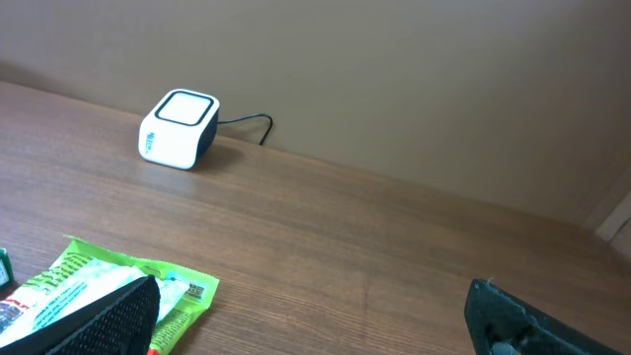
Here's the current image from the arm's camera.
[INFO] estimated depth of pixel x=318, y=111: 59.0 centimetres.
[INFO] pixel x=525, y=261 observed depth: 46.7 centimetres.
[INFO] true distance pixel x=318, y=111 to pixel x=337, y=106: 3.6 centimetres.
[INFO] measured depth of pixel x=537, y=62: 51.4 centimetres.
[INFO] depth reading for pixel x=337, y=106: 58.3 centimetres.
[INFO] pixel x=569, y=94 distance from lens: 52.9 centimetres.
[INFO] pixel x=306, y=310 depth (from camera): 30.6 centimetres.
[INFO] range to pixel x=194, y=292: 27.0 centimetres.
